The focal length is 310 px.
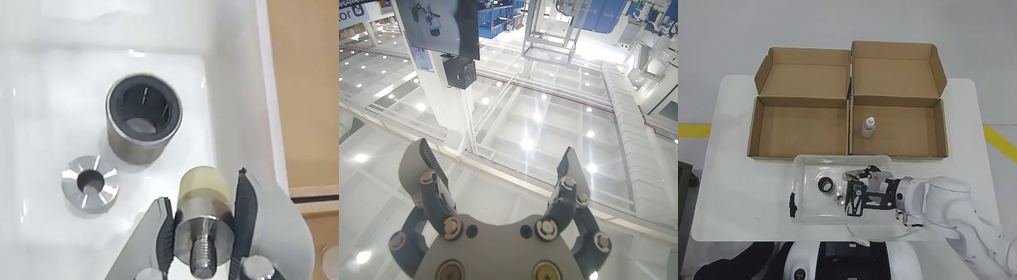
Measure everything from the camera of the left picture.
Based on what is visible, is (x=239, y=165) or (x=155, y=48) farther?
(x=155, y=48)

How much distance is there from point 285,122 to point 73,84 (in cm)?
20.2

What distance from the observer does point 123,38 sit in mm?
293

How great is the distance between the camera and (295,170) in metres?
0.299

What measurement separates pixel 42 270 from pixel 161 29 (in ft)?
0.722

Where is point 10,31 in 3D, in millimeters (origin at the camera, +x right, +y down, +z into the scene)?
(-124, -84, 276)

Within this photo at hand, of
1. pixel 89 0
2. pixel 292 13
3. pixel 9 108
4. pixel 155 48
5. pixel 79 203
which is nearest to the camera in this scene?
pixel 79 203

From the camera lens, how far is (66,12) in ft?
0.848

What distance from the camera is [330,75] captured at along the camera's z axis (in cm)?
33.6

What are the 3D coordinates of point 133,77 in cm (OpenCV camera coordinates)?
(-2.4, -4.2, 22.7)

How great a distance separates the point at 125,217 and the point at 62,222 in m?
0.050

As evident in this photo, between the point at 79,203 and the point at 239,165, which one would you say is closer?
the point at 79,203

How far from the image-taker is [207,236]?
10.8cm

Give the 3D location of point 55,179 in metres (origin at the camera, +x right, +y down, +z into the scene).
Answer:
(-0.093, 0.032, 0.265)

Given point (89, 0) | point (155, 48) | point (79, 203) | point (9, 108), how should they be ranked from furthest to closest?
point (155, 48) → point (9, 108) → point (89, 0) → point (79, 203)

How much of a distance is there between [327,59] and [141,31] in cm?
20.5

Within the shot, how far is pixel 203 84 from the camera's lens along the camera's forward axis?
31.0 centimetres

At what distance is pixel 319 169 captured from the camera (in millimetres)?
304

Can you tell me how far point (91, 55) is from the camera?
299 mm

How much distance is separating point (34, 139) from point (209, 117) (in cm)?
15.1

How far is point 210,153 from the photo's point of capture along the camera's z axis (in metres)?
0.293

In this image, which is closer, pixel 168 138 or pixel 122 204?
pixel 168 138

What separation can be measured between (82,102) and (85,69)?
29 mm
